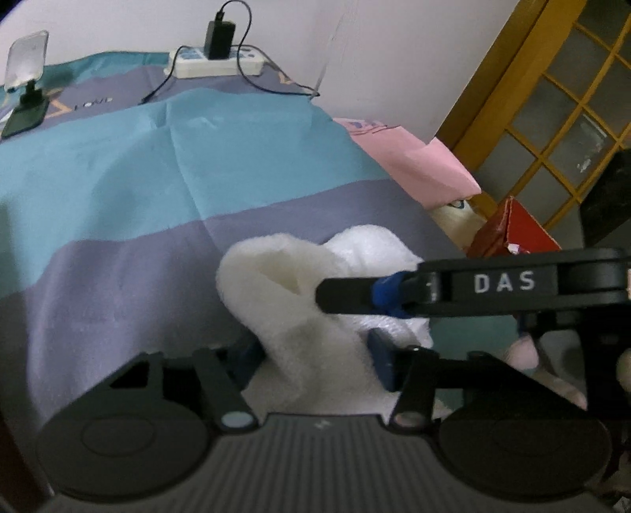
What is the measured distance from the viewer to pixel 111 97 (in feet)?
0.91

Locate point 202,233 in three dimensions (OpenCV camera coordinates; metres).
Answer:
(-0.091, -0.020, 0.205)

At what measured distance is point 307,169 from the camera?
299 millimetres

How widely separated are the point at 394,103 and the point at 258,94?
25.68 inches

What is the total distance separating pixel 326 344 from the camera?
0.14 m

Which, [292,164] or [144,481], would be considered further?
[292,164]

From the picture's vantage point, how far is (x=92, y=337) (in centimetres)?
12.6

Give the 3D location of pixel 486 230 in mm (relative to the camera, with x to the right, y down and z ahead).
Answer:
(323, -62, 523)

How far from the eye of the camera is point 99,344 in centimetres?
12.7

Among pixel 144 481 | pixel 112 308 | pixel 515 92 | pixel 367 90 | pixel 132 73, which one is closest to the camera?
pixel 144 481

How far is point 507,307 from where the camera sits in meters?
0.08

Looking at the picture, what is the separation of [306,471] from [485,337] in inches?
10.01

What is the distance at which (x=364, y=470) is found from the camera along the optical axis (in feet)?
0.15

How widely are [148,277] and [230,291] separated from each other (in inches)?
2.86

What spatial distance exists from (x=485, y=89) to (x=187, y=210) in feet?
4.45

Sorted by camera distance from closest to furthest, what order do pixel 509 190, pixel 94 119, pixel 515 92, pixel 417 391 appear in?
1. pixel 417 391
2. pixel 94 119
3. pixel 515 92
4. pixel 509 190

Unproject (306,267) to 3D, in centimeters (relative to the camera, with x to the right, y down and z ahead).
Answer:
(-1.0, 0.3, 16.0)

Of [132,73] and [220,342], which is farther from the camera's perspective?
[132,73]

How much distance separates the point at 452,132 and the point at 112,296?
4.667ft

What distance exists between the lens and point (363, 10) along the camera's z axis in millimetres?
502

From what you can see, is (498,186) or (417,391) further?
(498,186)

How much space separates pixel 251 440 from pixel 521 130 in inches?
57.00

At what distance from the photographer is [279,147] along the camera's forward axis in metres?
0.30
